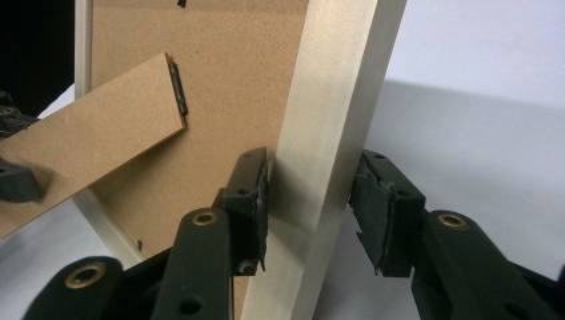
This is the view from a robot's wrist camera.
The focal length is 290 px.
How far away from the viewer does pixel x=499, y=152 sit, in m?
0.162 m
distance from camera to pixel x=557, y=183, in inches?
5.6 in
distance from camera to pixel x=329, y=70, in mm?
81 mm
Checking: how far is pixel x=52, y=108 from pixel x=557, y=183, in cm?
58.5 cm
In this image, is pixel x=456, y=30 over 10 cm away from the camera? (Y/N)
Y
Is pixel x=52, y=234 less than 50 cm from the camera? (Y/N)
Y
